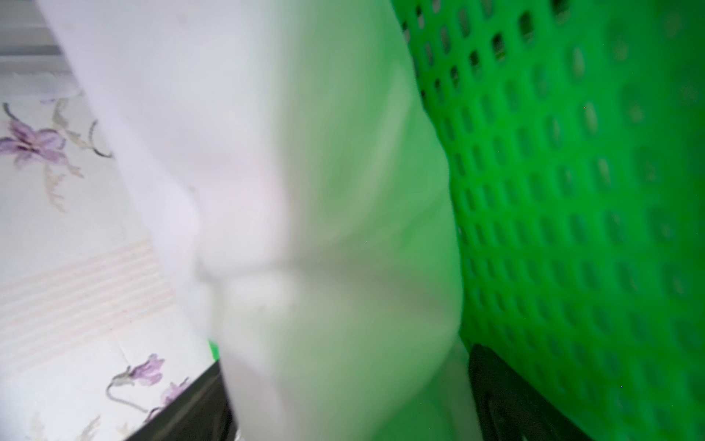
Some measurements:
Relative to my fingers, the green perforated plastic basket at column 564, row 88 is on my right.
